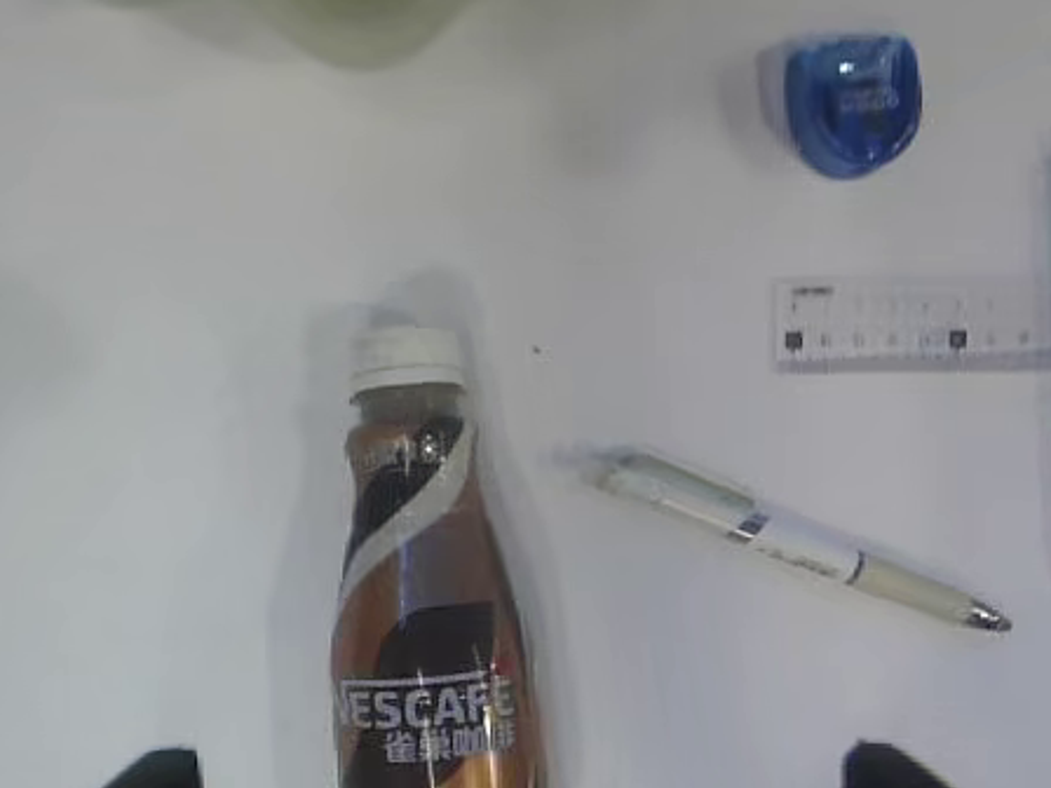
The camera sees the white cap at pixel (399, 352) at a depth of 31 centimetres.
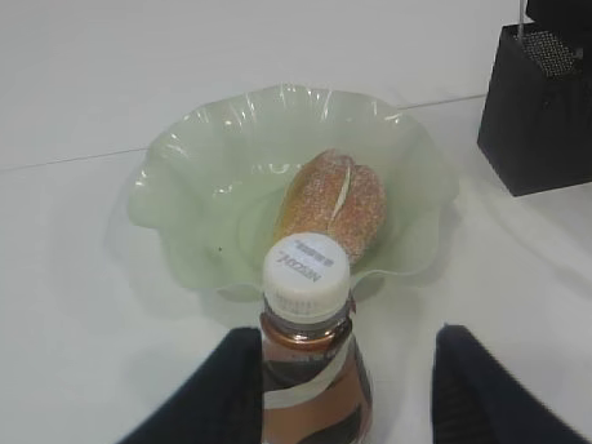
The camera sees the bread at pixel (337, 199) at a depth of 40 centimetres.
